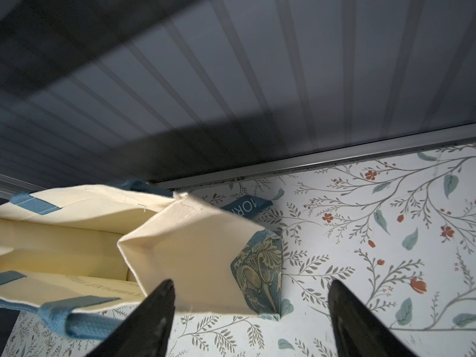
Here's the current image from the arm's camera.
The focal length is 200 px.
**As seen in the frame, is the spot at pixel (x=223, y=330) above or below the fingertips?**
below

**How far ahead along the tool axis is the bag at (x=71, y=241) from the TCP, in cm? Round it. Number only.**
17

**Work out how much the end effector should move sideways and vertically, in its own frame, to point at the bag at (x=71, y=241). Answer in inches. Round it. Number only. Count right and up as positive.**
-11, -5

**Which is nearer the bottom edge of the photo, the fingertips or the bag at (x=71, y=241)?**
the fingertips

